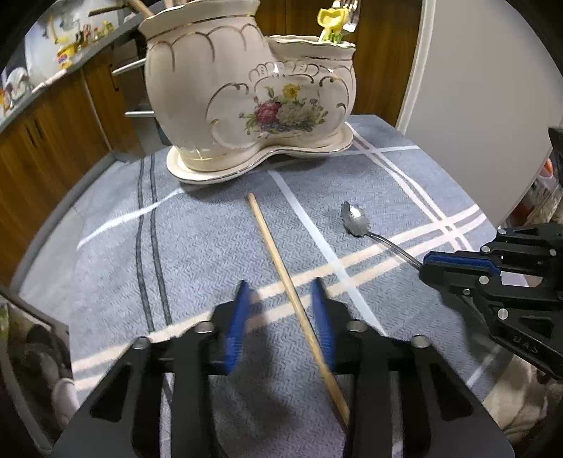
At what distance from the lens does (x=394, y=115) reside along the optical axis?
35.9 centimetres

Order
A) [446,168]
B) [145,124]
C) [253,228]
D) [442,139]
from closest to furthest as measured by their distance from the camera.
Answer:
[253,228], [442,139], [446,168], [145,124]

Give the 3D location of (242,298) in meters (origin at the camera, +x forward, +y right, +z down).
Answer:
(0.102, -0.019, 0.032)

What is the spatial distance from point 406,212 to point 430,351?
0.462ft

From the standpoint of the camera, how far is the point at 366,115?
0.947ft

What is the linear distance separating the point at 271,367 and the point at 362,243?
0.10 meters

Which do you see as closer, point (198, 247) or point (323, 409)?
point (323, 409)

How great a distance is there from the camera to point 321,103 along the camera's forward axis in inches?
5.56

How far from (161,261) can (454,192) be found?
300 mm

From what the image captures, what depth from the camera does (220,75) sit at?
0.10 m

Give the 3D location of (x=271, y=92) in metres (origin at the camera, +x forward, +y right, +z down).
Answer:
(0.129, -0.008, -0.098)

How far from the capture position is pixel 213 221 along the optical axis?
161 mm

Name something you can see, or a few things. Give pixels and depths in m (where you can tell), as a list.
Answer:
- single wooden chopstick (281, 267): 0.139 m
- fork (353, 24)

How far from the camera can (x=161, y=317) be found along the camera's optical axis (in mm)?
116

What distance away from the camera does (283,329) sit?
0.12 m

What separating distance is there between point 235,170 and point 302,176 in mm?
64

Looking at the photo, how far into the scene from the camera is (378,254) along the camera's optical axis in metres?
0.15

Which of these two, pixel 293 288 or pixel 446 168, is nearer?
pixel 293 288
